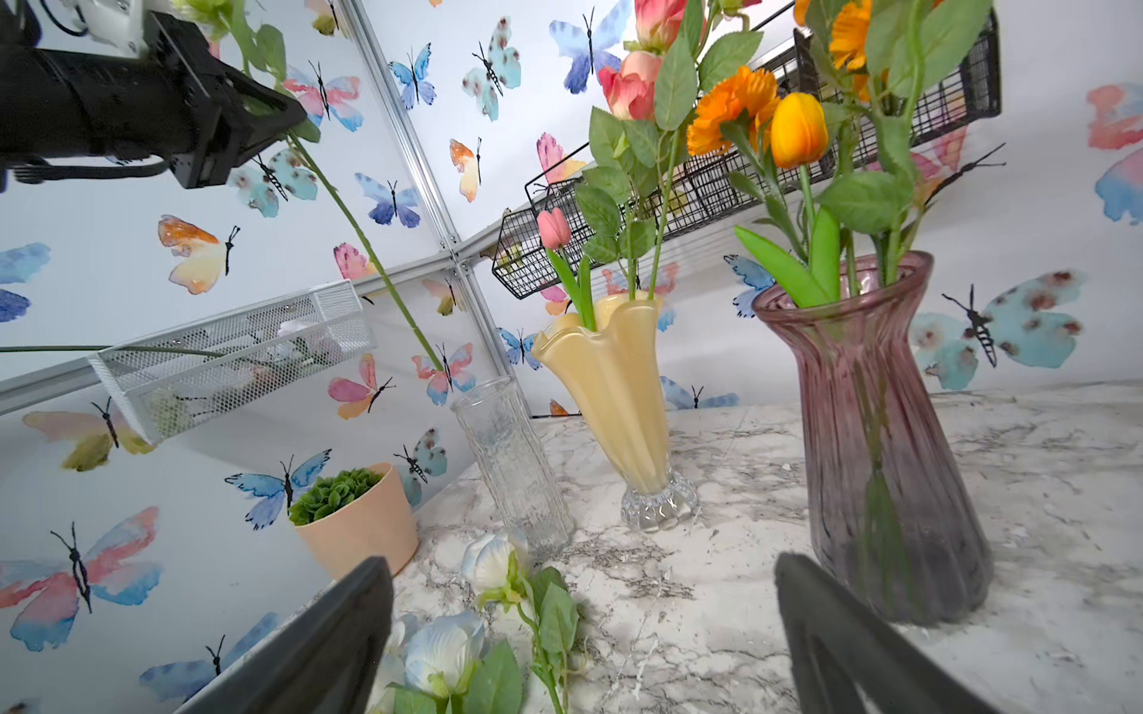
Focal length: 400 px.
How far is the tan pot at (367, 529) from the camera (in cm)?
54.9
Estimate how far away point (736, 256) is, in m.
0.572
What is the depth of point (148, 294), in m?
0.566
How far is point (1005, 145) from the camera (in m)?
0.386
